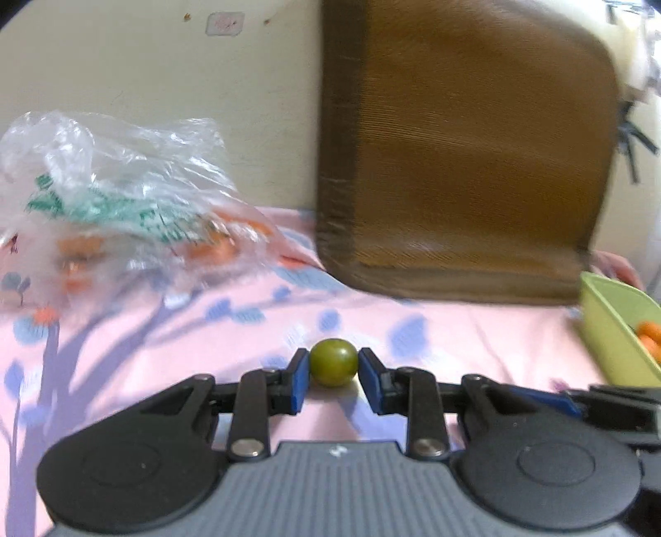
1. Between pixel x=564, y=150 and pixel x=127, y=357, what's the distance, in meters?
0.44 meters
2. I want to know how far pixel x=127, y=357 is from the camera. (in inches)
6 inches
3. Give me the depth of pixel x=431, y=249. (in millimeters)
298 millimeters
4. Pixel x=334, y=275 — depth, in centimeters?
26 centimeters
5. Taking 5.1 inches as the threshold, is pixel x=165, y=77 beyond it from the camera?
yes
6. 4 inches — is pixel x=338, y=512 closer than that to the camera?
yes
